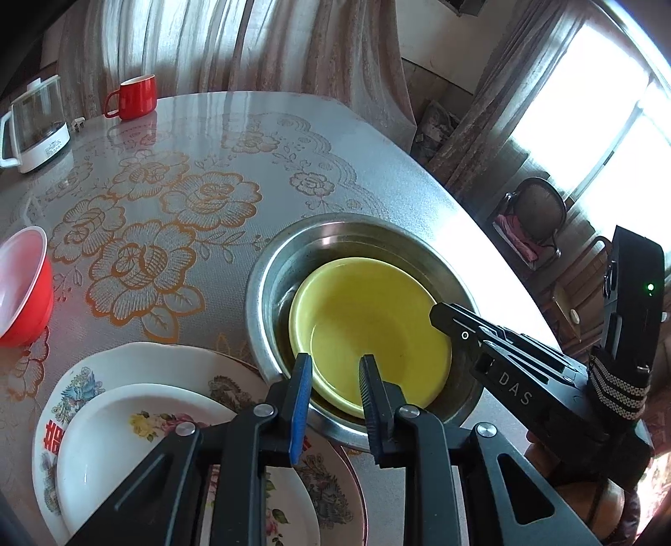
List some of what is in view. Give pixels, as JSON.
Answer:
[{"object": "red mug", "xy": [134, 97]}, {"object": "smaller white floral plate", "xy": [125, 440]}, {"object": "red bowl", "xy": [25, 289]}, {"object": "glass kettle", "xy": [35, 125]}, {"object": "large patterned plate", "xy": [75, 386]}]

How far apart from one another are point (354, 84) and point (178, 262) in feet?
5.352

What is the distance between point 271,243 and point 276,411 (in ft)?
0.385

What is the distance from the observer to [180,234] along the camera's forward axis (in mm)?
210

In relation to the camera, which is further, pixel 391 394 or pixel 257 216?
pixel 257 216

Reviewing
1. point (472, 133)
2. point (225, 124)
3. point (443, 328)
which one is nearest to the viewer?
point (443, 328)

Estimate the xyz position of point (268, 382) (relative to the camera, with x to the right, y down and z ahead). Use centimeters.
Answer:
(-3.1, 4.3, 11.6)

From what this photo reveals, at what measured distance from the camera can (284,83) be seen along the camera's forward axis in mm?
1169

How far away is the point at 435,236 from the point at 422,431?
310 mm

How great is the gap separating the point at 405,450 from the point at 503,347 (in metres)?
0.089

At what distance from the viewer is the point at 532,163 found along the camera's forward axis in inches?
55.94

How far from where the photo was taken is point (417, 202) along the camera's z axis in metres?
0.365

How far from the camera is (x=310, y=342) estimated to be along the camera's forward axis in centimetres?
16.9

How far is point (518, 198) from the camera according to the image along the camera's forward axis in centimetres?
150.1

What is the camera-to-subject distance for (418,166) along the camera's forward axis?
45.4 cm

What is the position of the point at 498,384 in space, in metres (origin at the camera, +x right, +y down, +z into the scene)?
(0.075, 0.041, 0.095)

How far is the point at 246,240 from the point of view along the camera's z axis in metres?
0.227

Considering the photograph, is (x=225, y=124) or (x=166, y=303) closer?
(x=166, y=303)
